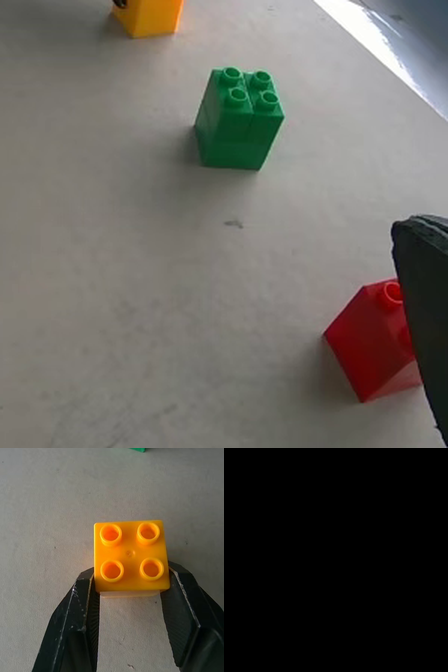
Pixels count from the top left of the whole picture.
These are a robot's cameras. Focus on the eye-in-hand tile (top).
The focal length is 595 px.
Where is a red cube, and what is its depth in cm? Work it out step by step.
Pixel: (373, 340)
Endpoints: (356, 291), (382, 397)
Apparent span = √((382 − 356)² + (397 − 291)²) = 109 px
Physical span ≈ 3.9 cm
Depth = focal length × physical span / apparent span = 595 × 3.9 / 109 = 21.3 cm
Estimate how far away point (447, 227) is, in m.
0.090
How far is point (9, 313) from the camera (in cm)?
22.0
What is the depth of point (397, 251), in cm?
9.9
